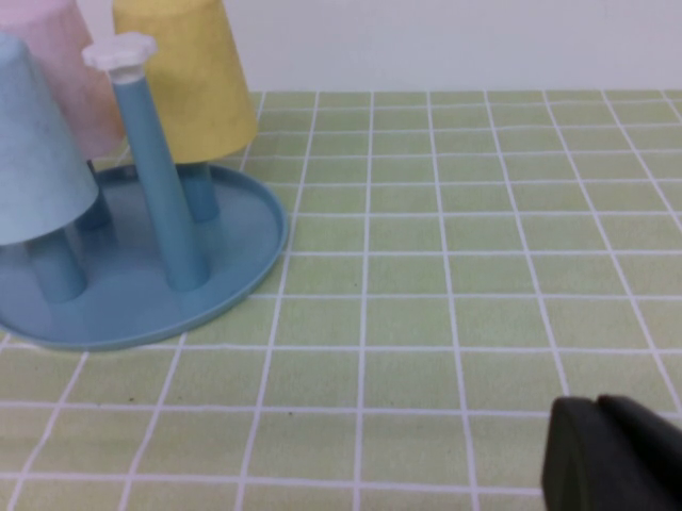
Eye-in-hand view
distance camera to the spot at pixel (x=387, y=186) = 465mm
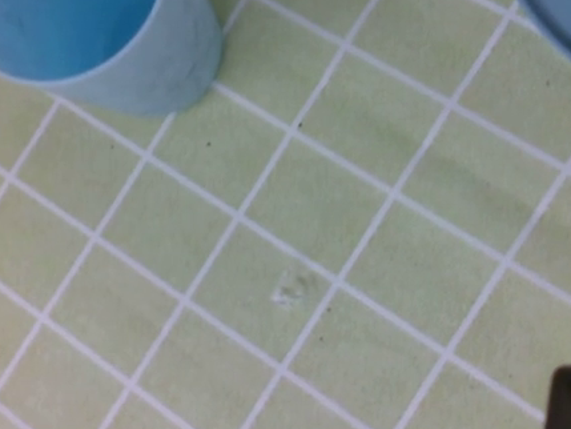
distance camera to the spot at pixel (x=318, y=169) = 323mm
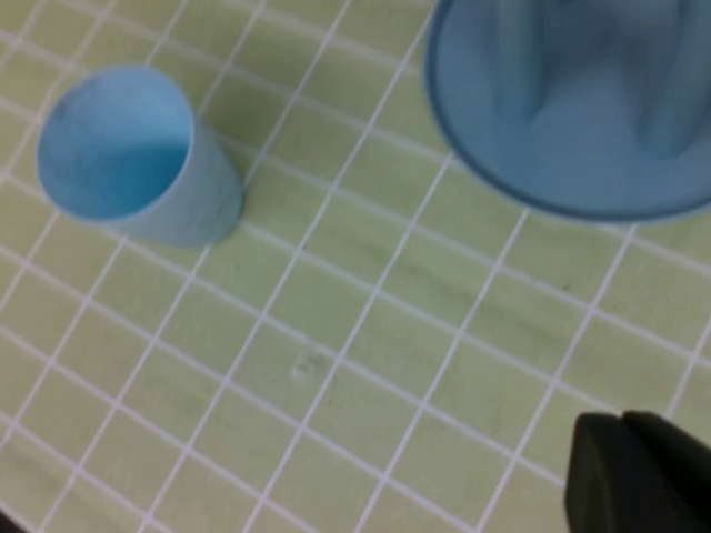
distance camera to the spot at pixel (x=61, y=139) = 314mm
